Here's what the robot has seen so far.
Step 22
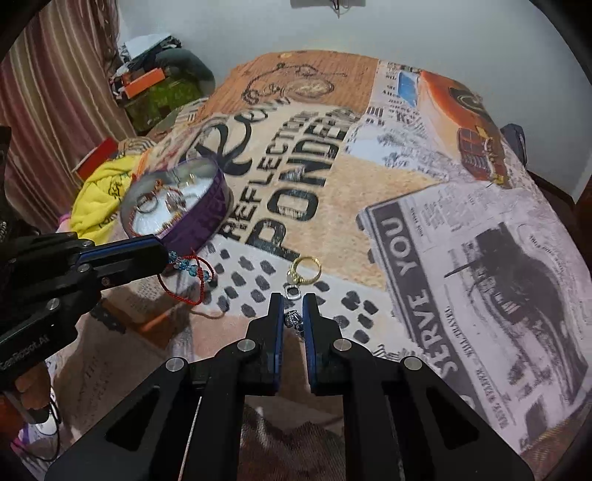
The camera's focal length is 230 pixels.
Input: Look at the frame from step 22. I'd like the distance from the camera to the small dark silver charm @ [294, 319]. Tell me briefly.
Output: About 13.8cm from the camera.
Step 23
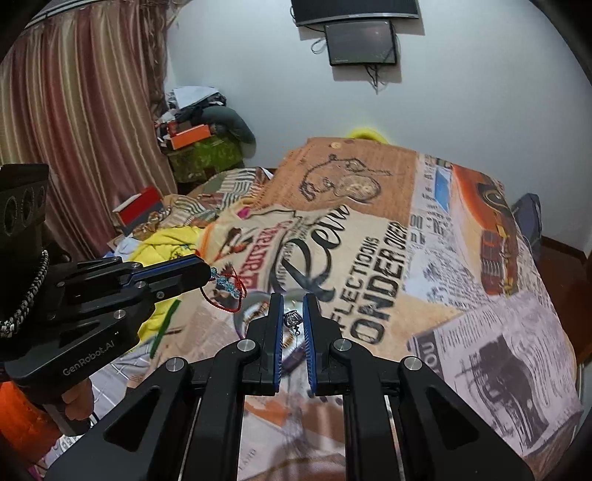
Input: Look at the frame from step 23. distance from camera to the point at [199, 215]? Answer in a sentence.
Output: Its depth is about 89.4cm.
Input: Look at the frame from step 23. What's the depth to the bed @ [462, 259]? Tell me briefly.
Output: Roughly 34.6cm from the viewpoint.
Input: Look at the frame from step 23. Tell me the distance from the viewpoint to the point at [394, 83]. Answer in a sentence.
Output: It's about 95.9cm away.
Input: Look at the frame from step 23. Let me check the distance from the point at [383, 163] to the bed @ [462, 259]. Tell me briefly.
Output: Somewhere around 40.8cm.
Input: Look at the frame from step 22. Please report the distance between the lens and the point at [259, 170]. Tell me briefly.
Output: Looks like 20.5cm.
